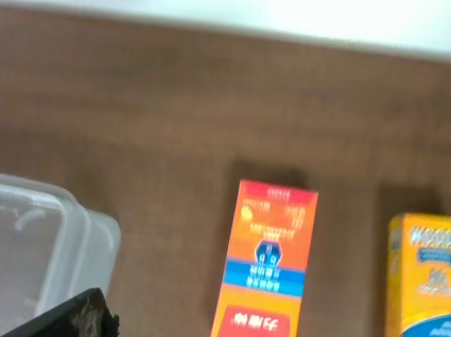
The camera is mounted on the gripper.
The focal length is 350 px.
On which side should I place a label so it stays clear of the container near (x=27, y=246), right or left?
right
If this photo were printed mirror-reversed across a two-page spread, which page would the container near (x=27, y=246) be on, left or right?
right
